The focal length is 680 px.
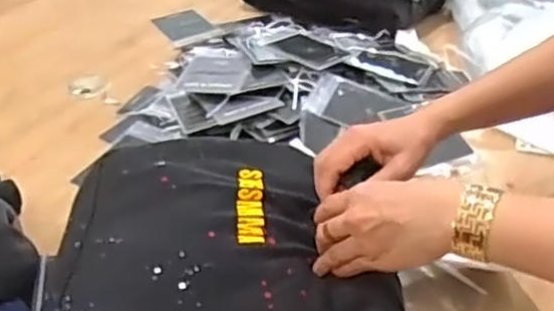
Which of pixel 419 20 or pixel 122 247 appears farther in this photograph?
pixel 419 20

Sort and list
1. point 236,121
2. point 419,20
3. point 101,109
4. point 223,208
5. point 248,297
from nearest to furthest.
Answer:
point 248,297, point 223,208, point 236,121, point 101,109, point 419,20

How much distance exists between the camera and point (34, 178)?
2.707ft

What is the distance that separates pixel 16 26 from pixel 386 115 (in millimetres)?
662

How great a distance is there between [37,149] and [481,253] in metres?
0.608

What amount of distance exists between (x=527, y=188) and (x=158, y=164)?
16.58 inches

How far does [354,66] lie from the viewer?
915 mm

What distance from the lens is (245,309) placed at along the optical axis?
535 millimetres

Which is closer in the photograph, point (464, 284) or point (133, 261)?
point (133, 261)

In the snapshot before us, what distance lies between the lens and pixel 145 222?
1.952ft

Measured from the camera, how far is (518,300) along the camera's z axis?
2.108 ft

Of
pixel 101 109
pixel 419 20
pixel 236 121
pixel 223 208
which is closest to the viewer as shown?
pixel 223 208

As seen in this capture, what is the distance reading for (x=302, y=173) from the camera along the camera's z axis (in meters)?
0.655

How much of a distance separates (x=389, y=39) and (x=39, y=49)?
557mm

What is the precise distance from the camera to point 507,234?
17.45 inches

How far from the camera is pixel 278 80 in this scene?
0.897 meters

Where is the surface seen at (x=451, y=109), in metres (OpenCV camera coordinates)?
(0.167, -0.044, 0.637)

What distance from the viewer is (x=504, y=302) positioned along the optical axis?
0.644 m

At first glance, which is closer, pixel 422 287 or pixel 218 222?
pixel 218 222

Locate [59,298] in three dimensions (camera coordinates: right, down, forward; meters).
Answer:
(-0.171, 0.112, 0.562)

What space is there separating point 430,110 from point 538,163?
24.8 cm

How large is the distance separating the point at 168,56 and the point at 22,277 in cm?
47.4

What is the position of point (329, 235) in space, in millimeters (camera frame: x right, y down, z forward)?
(43, 64, 552)
